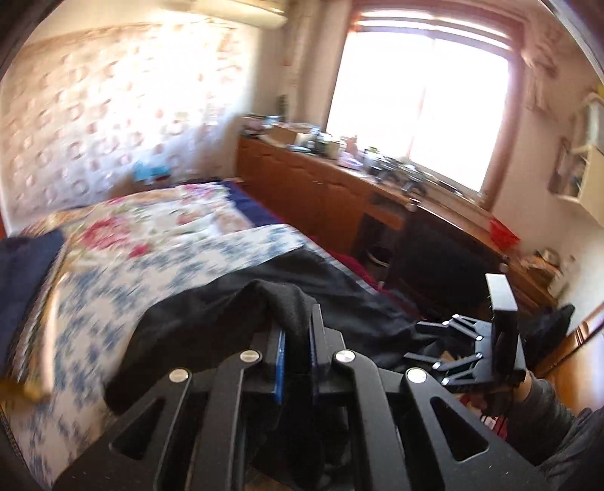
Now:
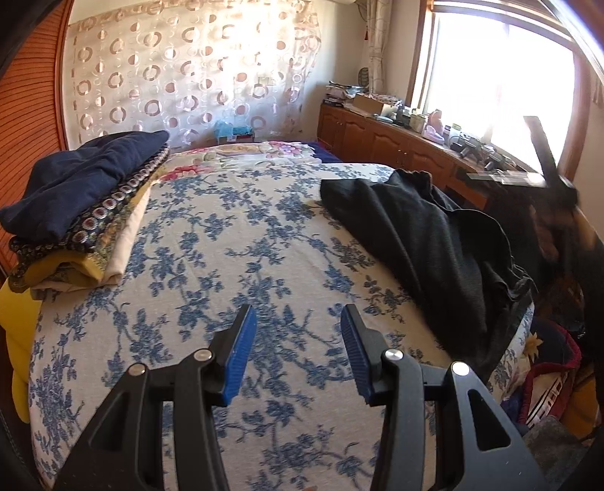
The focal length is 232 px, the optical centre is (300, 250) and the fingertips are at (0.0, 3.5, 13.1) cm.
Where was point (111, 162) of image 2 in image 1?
[18, 288]
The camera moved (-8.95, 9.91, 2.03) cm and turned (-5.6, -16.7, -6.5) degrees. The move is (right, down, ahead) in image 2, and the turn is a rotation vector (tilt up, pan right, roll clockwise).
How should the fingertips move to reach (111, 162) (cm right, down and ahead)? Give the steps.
Same point in image 1: (18, 288)
Lens distortion: too large to triangulate
Depth ≈ 18.7 cm
Right of the camera ≈ -21.9 cm
Down from the camera ≈ -10.2 cm
From the fingertips = (right, down, depth) - fingertips = (-21.9, -10.2, 18.7) - (0.0, 3.5, 13.1) = (-21.9, -13.7, 5.6) cm
Would the fingertips close on that exact spot? no
